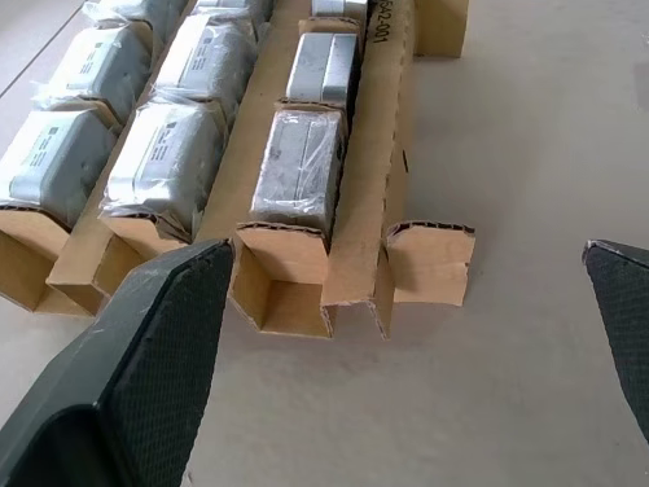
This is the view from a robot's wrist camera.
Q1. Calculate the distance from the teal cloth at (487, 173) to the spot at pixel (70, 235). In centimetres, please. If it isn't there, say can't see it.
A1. can't see it

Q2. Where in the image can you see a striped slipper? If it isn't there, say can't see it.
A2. can't see it

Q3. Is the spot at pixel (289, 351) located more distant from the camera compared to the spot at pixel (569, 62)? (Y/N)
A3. N

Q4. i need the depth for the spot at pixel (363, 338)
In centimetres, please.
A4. Its depth is about 16.7 centimetres.

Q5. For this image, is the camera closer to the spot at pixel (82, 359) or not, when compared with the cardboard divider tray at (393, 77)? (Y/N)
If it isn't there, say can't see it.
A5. Y

